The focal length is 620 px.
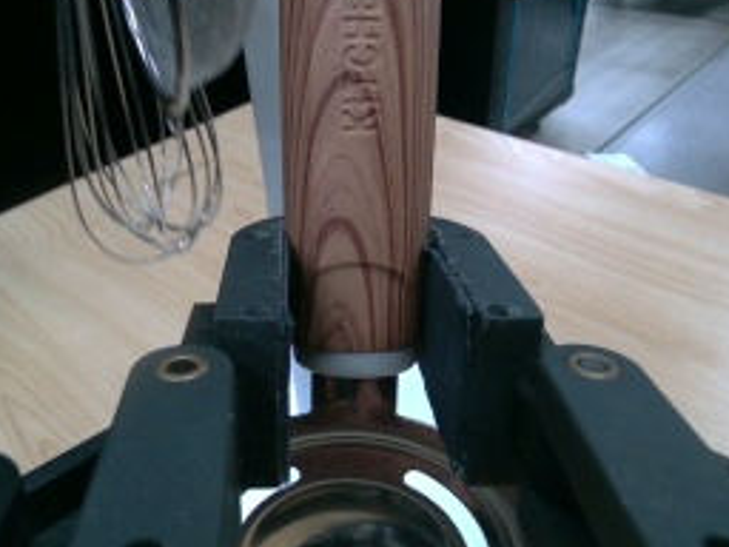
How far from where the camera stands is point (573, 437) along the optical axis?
6.5 cm

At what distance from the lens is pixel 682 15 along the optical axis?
9.562ft

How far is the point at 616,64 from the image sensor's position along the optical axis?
8.144ft

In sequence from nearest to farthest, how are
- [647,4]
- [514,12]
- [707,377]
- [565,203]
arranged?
1. [707,377]
2. [565,203]
3. [514,12]
4. [647,4]

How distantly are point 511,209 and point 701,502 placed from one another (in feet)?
1.491

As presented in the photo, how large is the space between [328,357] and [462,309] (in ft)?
0.085

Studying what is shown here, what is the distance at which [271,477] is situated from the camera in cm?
8.0

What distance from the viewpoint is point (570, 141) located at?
6.529 ft

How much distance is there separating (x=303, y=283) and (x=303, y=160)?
0.062 ft

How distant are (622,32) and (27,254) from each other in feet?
9.507

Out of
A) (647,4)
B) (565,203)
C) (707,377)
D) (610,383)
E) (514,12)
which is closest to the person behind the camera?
(610,383)

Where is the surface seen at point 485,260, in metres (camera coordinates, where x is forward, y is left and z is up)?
(0.092, -0.017, 0.002)

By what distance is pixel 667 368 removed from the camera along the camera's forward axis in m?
0.362

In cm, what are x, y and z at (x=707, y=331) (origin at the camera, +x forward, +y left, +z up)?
(38.4, -20.3, -3.4)

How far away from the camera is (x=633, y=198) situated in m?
0.503

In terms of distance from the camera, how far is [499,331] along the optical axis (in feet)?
0.250

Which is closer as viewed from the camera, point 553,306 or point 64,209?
point 553,306

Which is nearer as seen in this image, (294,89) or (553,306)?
(294,89)

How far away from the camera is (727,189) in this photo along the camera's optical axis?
1.726 metres

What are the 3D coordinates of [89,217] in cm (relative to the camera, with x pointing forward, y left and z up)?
(50.7, 23.3, 4.7)

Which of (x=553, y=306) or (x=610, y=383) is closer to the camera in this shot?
(x=610, y=383)

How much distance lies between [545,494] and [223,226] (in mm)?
441

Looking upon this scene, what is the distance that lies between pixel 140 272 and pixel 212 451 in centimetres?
41.6
